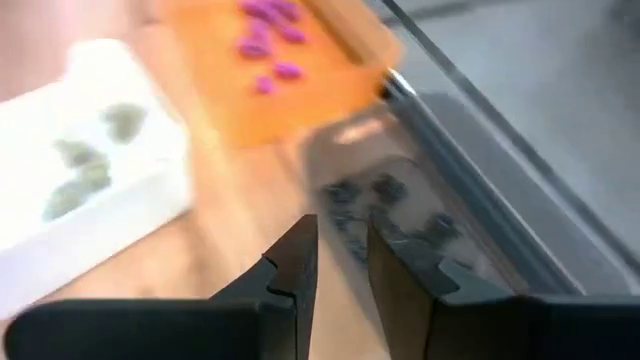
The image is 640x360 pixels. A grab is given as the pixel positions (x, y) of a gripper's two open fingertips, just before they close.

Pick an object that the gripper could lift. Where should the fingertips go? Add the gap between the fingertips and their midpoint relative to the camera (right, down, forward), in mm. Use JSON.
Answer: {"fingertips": [[267, 76], [308, 72]], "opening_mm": 45, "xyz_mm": [-33, -116, 363]}

